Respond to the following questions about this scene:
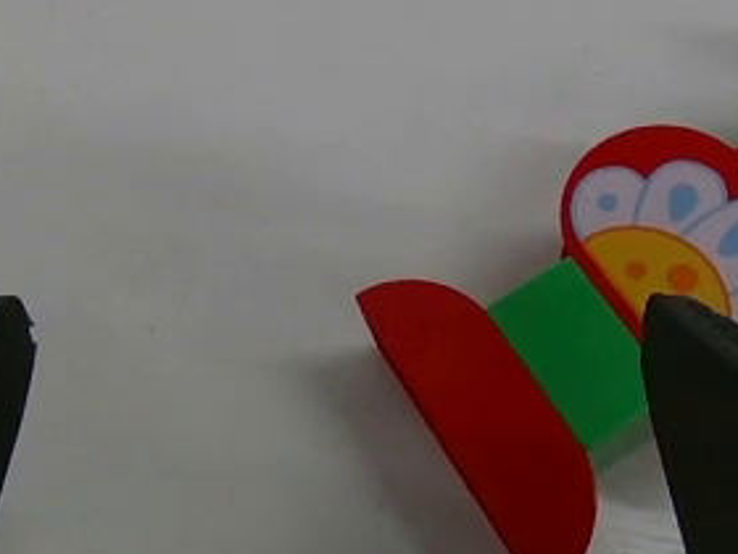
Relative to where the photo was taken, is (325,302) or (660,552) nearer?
(660,552)

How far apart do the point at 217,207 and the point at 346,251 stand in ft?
0.107

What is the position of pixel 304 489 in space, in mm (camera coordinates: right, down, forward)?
(-13, 42, 211)

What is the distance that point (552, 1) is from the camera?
0.876 feet

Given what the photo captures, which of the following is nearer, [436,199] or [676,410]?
[676,410]

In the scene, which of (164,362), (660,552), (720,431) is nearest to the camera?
(720,431)

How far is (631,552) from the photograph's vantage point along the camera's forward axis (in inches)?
8.02

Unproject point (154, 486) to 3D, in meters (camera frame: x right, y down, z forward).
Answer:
(-0.044, 0.042, 0.212)

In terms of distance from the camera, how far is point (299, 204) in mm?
241

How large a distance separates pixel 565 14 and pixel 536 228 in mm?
65

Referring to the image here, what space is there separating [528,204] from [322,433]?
72 millimetres

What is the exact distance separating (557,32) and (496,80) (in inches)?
0.88

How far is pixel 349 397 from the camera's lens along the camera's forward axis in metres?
0.220

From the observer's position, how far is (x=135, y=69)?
0.259 meters

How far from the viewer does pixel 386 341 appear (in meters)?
0.191

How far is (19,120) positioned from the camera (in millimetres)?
253

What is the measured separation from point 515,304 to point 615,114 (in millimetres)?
82

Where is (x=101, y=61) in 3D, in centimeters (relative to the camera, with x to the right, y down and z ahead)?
(-6.8, -5.5, 26.1)

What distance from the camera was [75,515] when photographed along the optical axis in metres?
0.209

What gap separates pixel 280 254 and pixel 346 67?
0.055 metres

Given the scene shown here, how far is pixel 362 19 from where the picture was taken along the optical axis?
265mm

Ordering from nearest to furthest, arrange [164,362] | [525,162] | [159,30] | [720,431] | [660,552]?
[720,431] < [660,552] < [164,362] < [525,162] < [159,30]

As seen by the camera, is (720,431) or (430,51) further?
(430,51)
